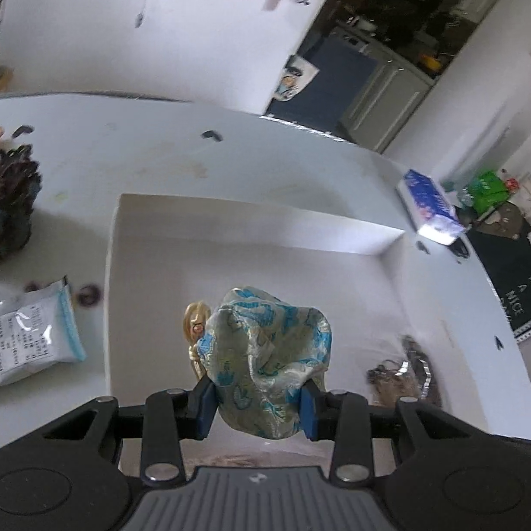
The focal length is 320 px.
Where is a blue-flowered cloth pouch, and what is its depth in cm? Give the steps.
Pixel: (261, 345)
Edge pixels: (238, 430), (282, 301)
Span in the image = sqrt((282 - 238)^2 + (430 - 301)^2) = 136 px
Actual span ≈ 5.9 cm
Distance from the camera = focal length * actual span / span in the image = 320 * 5.9 / 136 = 13.9 cm
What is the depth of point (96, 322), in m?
0.22
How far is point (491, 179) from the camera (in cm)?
151.1
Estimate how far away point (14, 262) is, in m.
0.21
